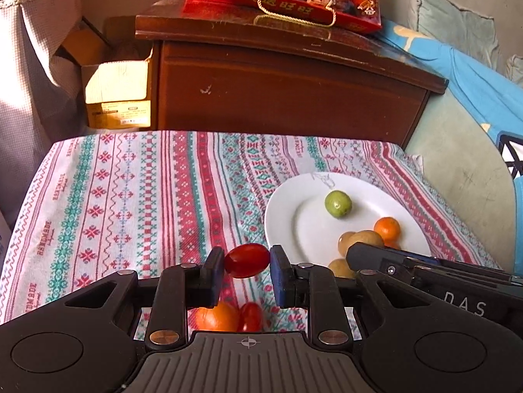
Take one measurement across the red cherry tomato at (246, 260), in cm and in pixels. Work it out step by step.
Physical size: about 1.6 cm
Opposite edges: (243, 245), (250, 276)
Size in pixels = sqrt((250 - 243)^2 + (276 - 245)^2) = 32 px
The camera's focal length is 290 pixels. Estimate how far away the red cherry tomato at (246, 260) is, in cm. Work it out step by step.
Depth = focal length * physical size / size in pixels = 290 * 1.6 / 32 = 14.5 cm
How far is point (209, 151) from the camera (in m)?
0.371
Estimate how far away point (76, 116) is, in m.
0.474
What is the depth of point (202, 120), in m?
0.392
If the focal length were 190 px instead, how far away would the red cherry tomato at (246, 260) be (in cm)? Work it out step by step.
Depth = focal length * physical size / size in pixels = 190 * 1.6 / 32 = 9.5 cm
